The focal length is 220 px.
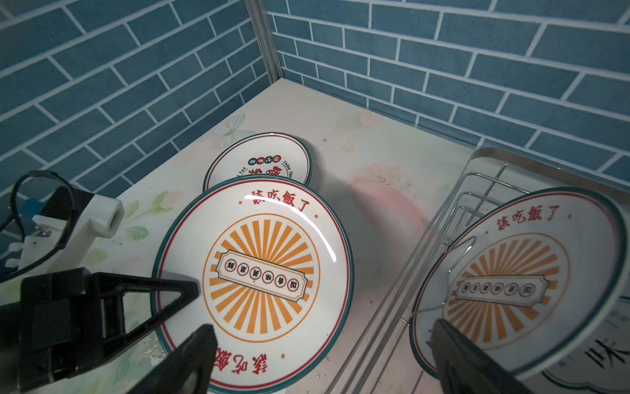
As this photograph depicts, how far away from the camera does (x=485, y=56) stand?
1.082 feet

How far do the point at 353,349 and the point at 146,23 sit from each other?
631mm

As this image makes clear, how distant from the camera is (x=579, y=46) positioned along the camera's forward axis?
0.266 meters

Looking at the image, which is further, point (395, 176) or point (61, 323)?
point (395, 176)

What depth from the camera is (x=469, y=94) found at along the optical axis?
377mm

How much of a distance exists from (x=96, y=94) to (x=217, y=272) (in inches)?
17.52

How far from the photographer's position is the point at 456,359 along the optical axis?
75mm

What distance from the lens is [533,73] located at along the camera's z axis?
1.009 ft

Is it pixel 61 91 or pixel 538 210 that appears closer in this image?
pixel 538 210

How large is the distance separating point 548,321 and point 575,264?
0.146 ft

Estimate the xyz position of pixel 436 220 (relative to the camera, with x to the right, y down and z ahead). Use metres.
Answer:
(0.176, 0.019, 0.338)

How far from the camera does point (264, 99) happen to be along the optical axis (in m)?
0.587

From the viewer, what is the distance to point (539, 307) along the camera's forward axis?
14.7 centimetres

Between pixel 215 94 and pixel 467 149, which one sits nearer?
pixel 467 149

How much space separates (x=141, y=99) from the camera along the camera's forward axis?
465 millimetres

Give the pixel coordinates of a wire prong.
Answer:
(450, 280)

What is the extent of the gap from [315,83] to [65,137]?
0.533 metres

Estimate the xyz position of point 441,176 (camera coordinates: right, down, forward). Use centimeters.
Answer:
(20.7, -4.7, 37.8)
